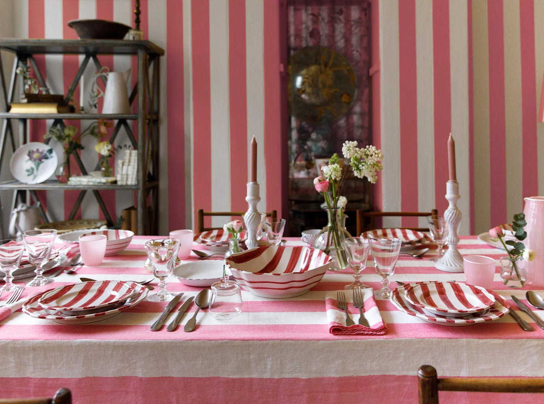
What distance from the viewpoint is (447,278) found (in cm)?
139

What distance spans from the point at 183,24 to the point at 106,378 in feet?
9.47

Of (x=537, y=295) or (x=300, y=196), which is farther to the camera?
(x=300, y=196)

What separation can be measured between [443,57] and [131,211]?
2276mm

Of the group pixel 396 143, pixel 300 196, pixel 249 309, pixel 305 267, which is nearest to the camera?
pixel 249 309

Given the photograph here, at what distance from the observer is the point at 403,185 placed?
9.69 feet

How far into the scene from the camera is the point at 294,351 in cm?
96

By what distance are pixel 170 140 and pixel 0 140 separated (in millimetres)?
1182

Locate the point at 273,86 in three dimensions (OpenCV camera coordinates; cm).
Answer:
(1, -74, 298)

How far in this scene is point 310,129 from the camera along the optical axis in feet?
11.6

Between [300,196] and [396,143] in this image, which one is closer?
[396,143]

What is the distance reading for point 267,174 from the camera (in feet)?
9.89

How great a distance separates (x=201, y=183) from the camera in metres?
3.04

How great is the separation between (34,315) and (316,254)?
74 cm

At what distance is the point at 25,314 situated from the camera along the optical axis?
1116 millimetres

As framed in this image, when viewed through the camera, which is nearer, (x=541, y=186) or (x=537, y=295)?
(x=537, y=295)

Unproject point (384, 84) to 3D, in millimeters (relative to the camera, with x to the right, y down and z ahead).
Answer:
(714, -748, 2932)

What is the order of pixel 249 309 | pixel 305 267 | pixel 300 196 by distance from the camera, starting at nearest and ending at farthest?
1. pixel 249 309
2. pixel 305 267
3. pixel 300 196

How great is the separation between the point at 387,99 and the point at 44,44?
7.26 ft

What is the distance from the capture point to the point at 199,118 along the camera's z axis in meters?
3.01

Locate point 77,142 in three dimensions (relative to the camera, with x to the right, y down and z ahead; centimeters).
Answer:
(-139, -43, 330)

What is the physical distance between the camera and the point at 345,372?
0.95m

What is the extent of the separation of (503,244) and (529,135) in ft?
7.46
